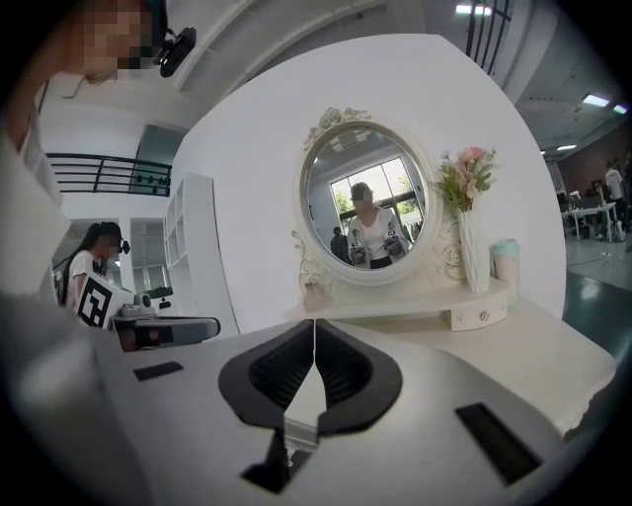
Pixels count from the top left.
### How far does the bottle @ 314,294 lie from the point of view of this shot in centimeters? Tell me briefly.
It's roughly 59.3 centimetres from the lens.

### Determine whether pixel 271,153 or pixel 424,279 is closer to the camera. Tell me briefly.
Closer: pixel 424,279

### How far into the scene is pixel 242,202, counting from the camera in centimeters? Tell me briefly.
Around 83.6 centimetres.

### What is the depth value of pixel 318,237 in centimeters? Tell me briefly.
It's 59.3 centimetres away.

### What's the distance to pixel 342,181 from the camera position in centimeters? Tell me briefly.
It's roughly 54.3 centimetres from the lens.

